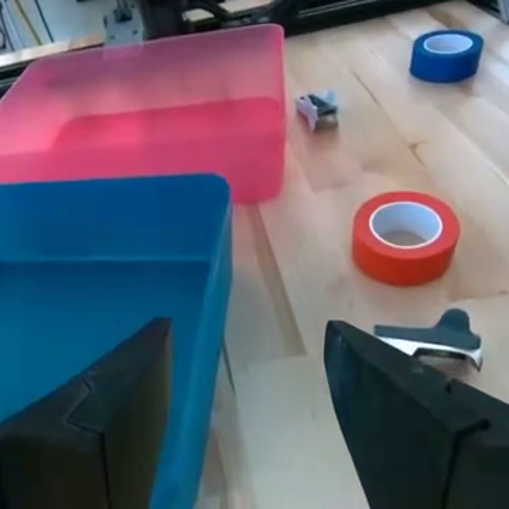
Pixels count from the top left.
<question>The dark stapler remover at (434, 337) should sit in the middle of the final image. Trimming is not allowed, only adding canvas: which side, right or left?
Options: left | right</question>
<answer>right</answer>
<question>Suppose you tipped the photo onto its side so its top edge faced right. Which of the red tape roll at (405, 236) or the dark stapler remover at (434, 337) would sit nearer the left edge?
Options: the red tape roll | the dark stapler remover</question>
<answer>the dark stapler remover</answer>
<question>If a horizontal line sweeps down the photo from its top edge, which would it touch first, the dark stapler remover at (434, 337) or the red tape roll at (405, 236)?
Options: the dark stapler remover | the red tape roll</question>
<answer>the red tape roll</answer>
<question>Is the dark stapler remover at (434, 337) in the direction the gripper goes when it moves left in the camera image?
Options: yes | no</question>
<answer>no</answer>
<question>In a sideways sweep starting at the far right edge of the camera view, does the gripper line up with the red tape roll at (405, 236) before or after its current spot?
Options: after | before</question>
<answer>before</answer>
